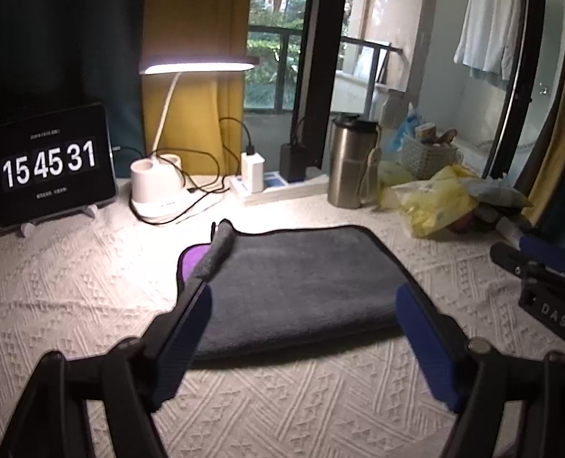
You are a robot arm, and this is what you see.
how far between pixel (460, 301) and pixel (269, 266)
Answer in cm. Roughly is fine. approximately 27 centimetres
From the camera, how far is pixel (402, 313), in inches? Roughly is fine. approximately 4 inches
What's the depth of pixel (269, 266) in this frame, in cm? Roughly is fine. approximately 39 centimetres
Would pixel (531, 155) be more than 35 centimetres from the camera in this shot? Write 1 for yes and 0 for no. 1
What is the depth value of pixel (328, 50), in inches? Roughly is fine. approximately 23 inches
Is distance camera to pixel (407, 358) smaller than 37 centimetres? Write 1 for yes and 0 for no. 1
